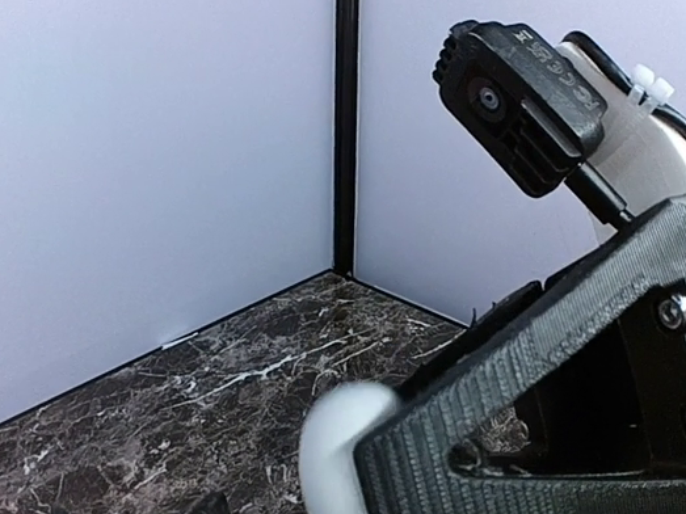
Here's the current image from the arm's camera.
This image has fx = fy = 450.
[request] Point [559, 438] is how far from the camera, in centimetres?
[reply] roughly 11.0 centimetres
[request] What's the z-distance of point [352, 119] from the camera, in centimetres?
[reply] roughly 81.2 centimetres
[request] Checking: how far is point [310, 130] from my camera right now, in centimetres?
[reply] roughly 77.6 centimetres
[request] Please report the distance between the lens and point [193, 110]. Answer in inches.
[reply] roughly 23.6 inches
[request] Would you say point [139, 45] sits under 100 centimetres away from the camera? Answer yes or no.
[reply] yes
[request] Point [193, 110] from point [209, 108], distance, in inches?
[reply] roughly 1.0 inches
